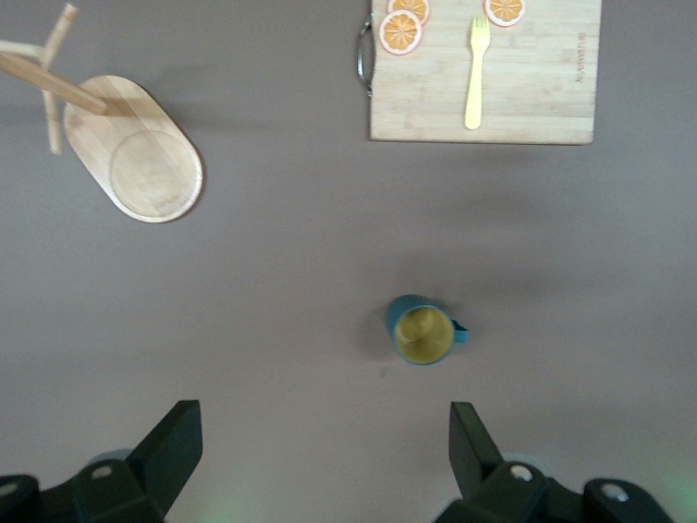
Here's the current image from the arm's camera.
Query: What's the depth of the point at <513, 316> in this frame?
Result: Approximately 26.0in.
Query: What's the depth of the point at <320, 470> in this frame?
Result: Approximately 26.3in.
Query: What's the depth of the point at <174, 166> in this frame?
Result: Approximately 23.4in.
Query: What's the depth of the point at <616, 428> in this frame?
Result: Approximately 27.2in.
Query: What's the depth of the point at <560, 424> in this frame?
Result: Approximately 26.9in.
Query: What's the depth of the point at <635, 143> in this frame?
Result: Approximately 25.3in.
